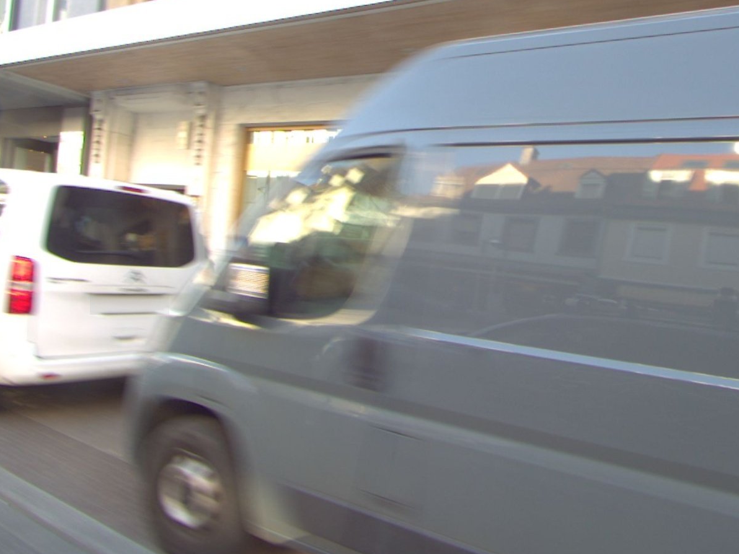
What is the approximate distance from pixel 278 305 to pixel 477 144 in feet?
3.67

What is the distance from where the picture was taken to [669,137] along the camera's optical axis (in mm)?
1783

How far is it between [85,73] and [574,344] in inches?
367

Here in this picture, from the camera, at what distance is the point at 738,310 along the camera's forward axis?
163cm

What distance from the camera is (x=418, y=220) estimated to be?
2.23 metres

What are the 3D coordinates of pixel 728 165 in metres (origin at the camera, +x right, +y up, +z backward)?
(1.05, 0.31, -1.68)

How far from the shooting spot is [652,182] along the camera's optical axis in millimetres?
1804

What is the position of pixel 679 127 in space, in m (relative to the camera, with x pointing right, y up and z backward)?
(0.94, 0.44, -1.77)

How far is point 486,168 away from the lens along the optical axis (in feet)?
7.04

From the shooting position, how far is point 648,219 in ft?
5.89

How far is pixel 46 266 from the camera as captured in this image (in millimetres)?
4915

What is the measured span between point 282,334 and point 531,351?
3.67ft

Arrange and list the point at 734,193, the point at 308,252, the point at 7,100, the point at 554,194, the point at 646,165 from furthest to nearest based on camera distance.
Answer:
the point at 7,100 > the point at 308,252 > the point at 554,194 > the point at 646,165 > the point at 734,193

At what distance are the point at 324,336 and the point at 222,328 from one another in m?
0.61

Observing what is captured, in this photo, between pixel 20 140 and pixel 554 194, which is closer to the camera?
pixel 554 194

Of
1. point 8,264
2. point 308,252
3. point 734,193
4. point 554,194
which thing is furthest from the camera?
point 8,264

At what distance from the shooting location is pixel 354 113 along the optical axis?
8.41 feet

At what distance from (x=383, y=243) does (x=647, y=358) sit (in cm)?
104

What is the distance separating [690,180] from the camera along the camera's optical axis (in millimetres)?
1751

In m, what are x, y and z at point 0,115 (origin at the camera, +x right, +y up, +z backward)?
(-7.32, 3.12, -13.23)

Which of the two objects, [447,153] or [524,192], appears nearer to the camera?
[524,192]

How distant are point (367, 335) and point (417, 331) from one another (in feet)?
0.61

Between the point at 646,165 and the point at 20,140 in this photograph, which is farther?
the point at 20,140
